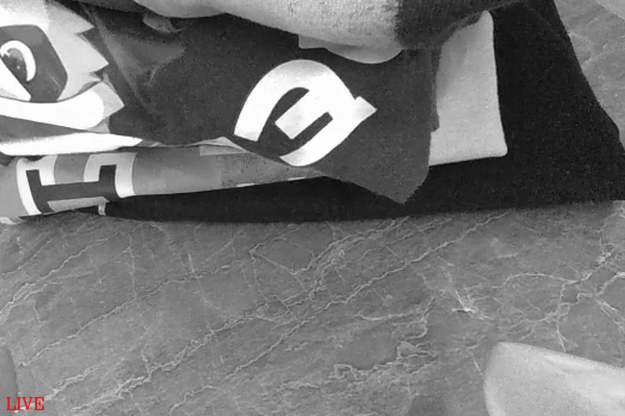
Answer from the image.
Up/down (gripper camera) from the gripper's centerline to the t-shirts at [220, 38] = Up
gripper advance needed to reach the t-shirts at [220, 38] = 5 cm
